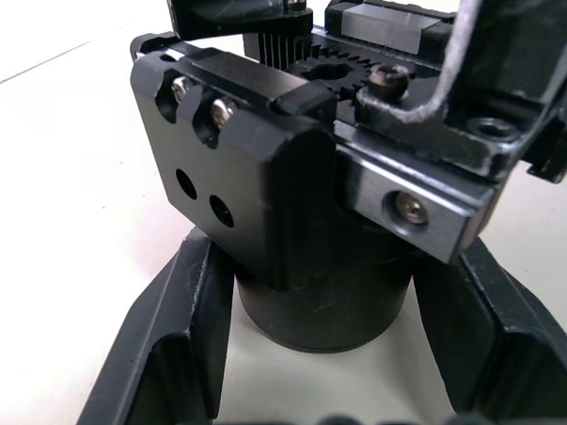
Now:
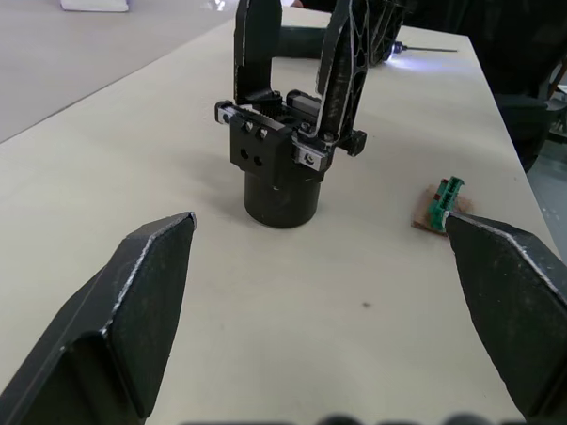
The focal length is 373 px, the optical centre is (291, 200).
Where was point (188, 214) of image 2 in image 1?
on the gripper
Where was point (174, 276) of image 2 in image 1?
on the gripper
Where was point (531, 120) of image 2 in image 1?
out of view
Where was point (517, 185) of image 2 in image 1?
out of view
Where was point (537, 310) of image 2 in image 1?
on the gripper
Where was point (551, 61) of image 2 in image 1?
out of view
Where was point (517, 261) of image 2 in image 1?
on the gripper
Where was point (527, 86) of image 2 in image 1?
out of view
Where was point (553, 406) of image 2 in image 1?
on the gripper
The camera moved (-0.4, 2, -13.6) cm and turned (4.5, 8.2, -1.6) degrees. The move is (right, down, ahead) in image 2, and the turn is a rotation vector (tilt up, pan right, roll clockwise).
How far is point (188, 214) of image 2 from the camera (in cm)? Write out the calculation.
Match in image 1: it moves with the camera, so can't triangulate
Estimated depth ≈ 9.6 cm
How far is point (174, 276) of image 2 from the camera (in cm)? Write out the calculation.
Match in image 1: it moves with the camera, so can't triangulate
Estimated depth ≈ 8.4 cm
